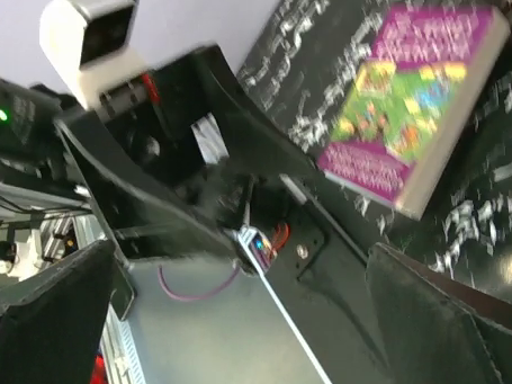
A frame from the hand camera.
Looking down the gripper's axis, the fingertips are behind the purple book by 28.0 centimetres.
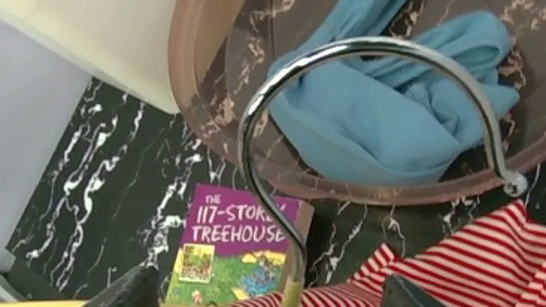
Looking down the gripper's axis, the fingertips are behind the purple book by 25.8 centimetres.
